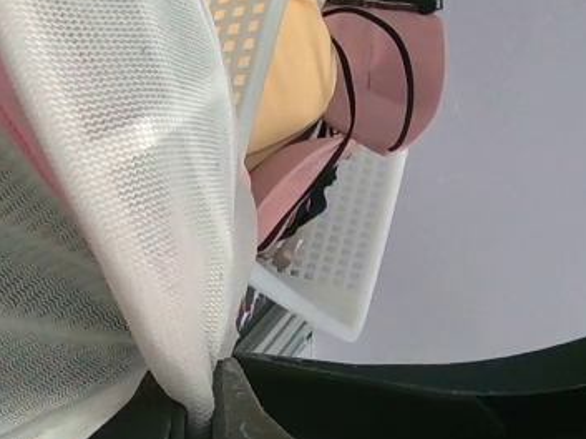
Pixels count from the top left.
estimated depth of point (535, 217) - 67.9 centimeters
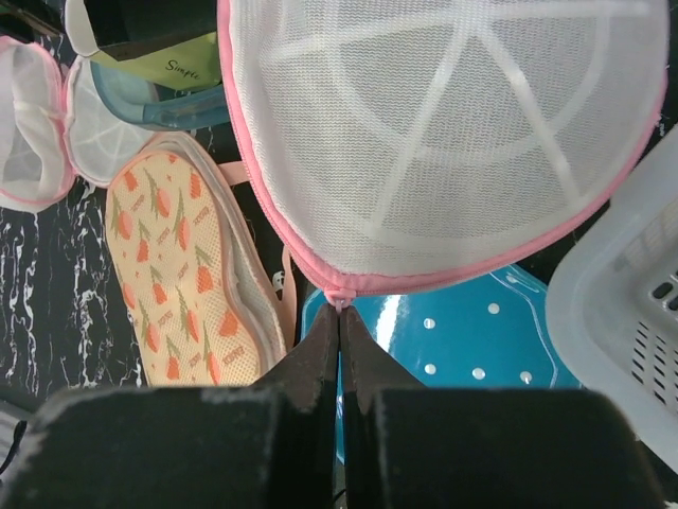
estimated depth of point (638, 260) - 20.4 centimeters
